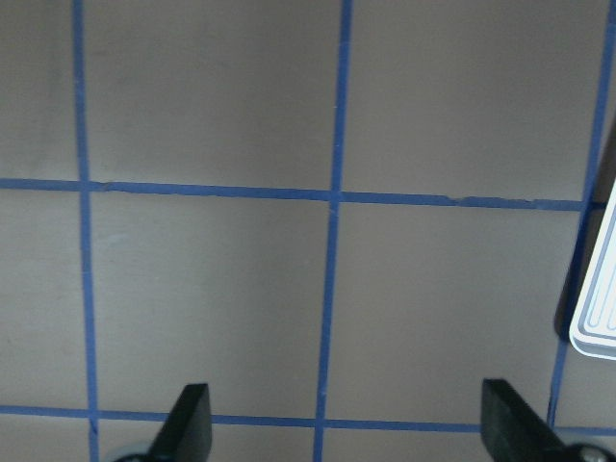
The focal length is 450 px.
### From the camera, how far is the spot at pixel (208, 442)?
About 143 mm

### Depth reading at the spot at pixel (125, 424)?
About 474 mm

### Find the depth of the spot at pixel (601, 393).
About 464 mm

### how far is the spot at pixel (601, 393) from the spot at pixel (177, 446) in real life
About 502 mm

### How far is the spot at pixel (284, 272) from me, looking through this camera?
About 440 mm

